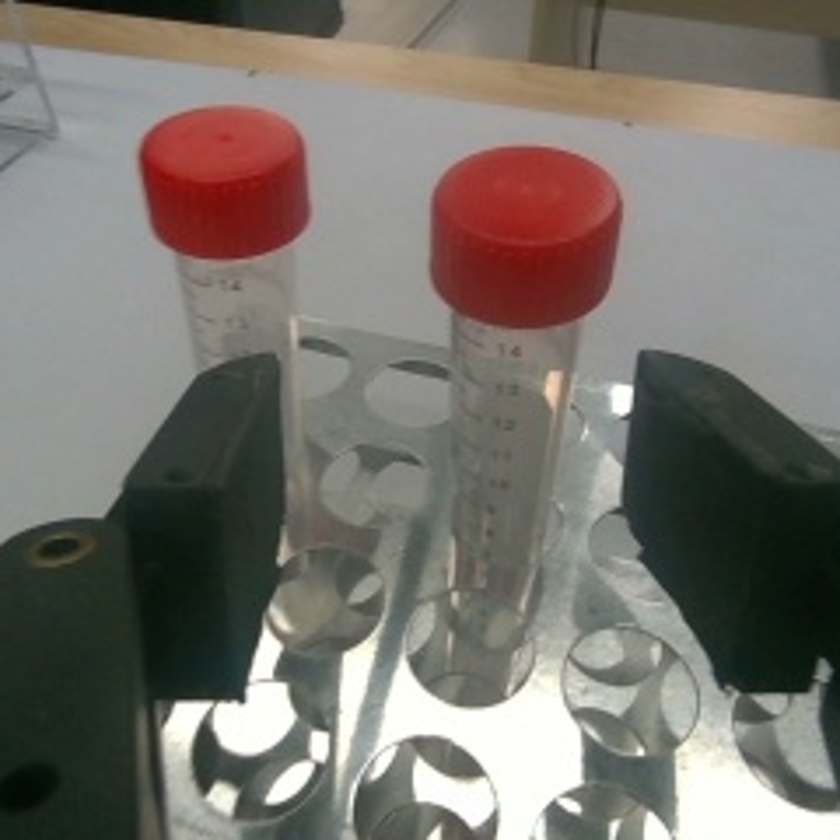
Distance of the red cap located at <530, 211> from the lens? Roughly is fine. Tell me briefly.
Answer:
Seen from the camera, the red cap located at <530, 211> lies at a depth of 8cm.
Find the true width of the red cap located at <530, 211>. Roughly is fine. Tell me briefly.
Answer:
Side to side, the width of the red cap located at <530, 211> is about 2cm.
